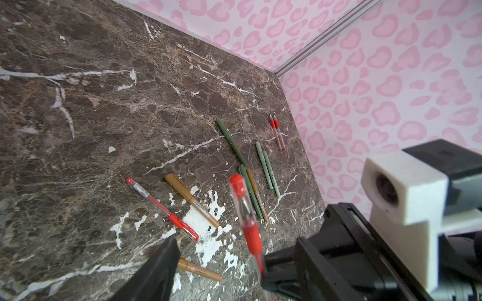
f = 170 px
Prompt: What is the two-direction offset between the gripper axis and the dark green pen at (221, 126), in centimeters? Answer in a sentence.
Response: The sideways and vertical offset from the gripper's axis to the dark green pen at (221, 126) is 2.8 centimeters to the left and 5.2 centimeters down.

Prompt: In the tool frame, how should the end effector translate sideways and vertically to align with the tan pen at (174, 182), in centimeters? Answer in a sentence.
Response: To line the gripper up with the tan pen at (174, 182) in its own frame, it should move 10.1 centimeters to the left and 9.1 centimeters down.

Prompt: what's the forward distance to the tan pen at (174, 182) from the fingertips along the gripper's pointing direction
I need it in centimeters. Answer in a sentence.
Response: The forward distance from the fingertips along the gripper's pointing direction to the tan pen at (174, 182) is 17.9 centimeters.

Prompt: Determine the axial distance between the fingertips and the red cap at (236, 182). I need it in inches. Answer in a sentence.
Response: The forward distance from the fingertips along the gripper's pointing direction to the red cap at (236, 182) is 0.9 inches.

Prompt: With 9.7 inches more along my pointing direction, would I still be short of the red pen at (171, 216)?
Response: no

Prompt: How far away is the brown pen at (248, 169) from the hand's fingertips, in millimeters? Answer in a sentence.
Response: From the fingertips, the distance to the brown pen at (248, 169) comes to 352 millimeters.

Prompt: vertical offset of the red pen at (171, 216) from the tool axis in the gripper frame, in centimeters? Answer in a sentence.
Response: For the arm to point straight at the red pen at (171, 216), its up/down shift in gripper coordinates is 12.6 centimeters down.

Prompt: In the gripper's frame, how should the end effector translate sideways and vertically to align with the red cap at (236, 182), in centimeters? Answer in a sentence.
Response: The sideways and vertical offset from the gripper's axis to the red cap at (236, 182) is 0.2 centimeters to the right and 2.5 centimeters up.

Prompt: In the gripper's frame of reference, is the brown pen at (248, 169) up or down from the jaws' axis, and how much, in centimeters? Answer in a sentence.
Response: The up/down move of the end effector in its own frame that lines it up with the brown pen at (248, 169) is 15.5 centimeters down.

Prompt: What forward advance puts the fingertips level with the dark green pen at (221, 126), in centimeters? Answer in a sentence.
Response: The forward distance from the fingertips along the gripper's pointing direction to the dark green pen at (221, 126) is 34.5 centimeters.

